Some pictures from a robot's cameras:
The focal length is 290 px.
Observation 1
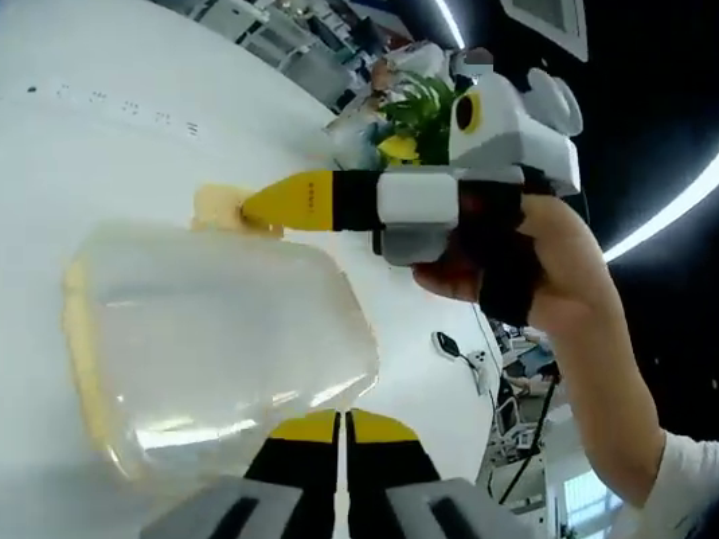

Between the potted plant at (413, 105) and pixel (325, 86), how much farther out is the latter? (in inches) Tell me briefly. Roughly 59.1 inches.
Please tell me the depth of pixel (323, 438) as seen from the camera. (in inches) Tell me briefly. I'd estimate 3.3 inches.
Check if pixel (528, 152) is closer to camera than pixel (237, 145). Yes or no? yes
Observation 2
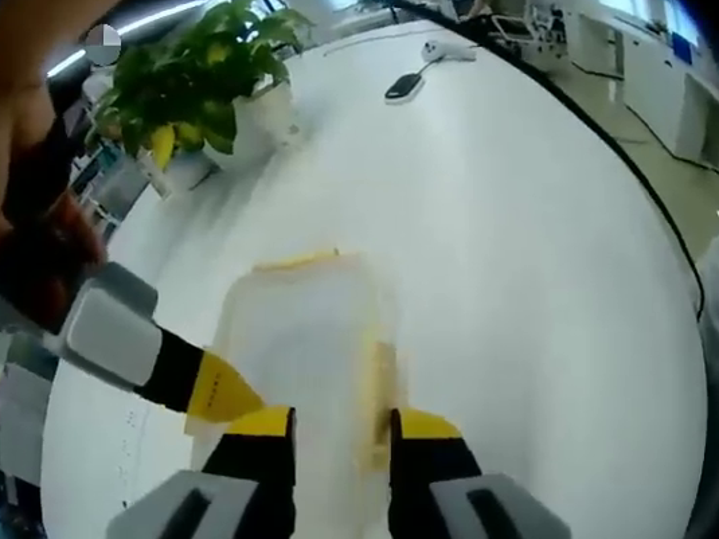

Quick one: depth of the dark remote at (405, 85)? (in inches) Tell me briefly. Looks like 17.1 inches.
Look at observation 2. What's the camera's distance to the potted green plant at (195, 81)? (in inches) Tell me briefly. Estimated at 10.5 inches.
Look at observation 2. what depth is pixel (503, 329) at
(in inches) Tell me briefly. It's about 6.9 inches away.
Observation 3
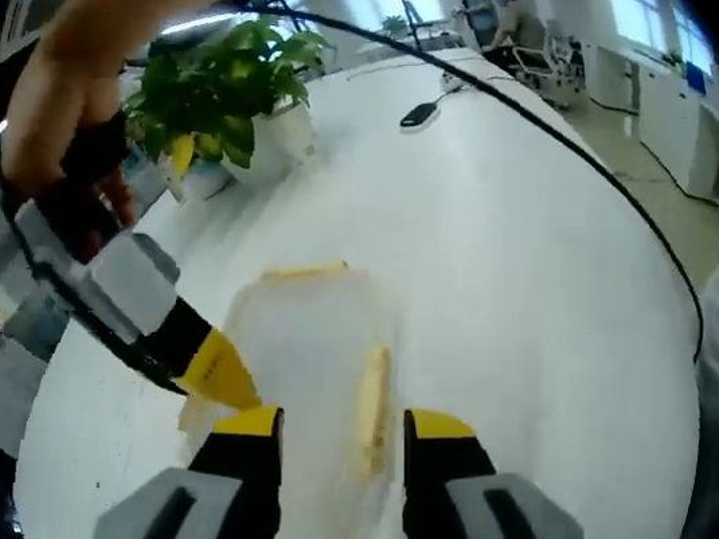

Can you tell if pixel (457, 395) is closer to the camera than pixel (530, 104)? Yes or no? yes
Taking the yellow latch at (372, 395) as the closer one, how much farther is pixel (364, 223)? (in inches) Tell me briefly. 5.3 inches, approximately.
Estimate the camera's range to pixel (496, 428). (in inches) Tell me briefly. It's 5.6 inches away.
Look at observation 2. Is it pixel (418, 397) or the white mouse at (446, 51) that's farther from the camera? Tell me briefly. I'd go with the white mouse at (446, 51).
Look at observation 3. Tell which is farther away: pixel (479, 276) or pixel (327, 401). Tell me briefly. The farther one is pixel (479, 276).
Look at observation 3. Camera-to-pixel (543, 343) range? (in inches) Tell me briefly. 6.5 inches or so.
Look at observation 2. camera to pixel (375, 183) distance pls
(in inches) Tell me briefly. 12.2 inches, roughly.
